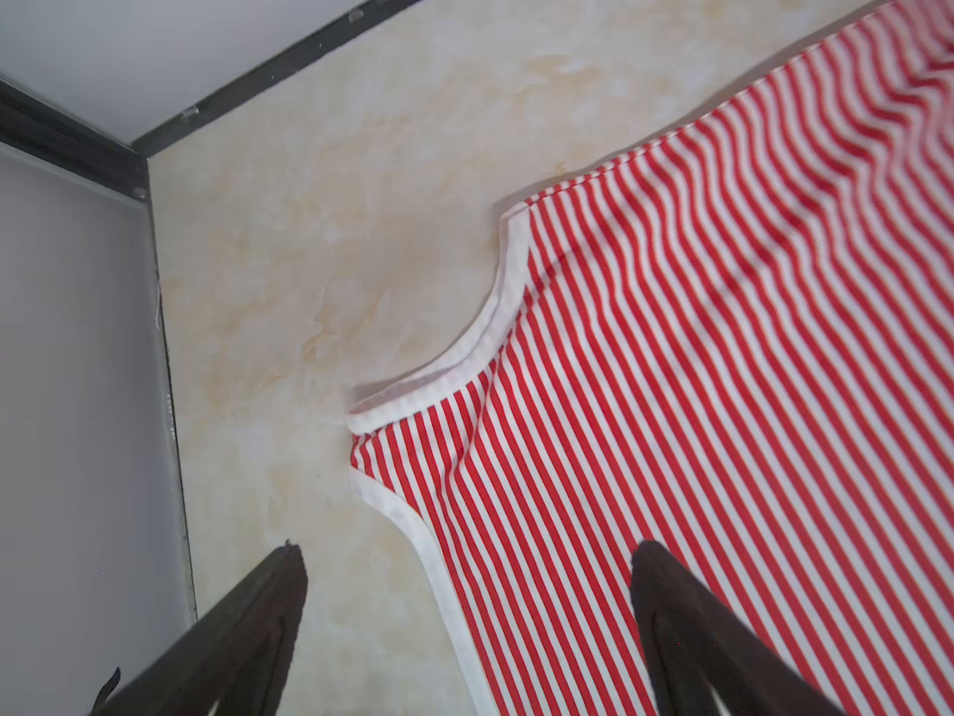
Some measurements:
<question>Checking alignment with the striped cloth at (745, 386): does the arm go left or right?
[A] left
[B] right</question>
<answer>B</answer>
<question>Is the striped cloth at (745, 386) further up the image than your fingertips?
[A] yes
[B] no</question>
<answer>A</answer>
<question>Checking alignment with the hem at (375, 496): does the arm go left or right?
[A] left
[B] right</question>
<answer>A</answer>
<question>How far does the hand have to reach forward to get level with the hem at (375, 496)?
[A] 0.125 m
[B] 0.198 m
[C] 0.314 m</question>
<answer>A</answer>
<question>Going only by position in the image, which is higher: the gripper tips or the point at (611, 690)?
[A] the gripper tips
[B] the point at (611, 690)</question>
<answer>A</answer>
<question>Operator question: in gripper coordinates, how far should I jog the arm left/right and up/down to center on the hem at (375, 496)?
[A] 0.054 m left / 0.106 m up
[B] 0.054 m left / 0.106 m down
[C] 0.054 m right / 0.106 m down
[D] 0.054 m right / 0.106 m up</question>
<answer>B</answer>
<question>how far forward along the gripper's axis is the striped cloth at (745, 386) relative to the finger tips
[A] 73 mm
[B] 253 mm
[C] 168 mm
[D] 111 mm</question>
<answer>D</answer>
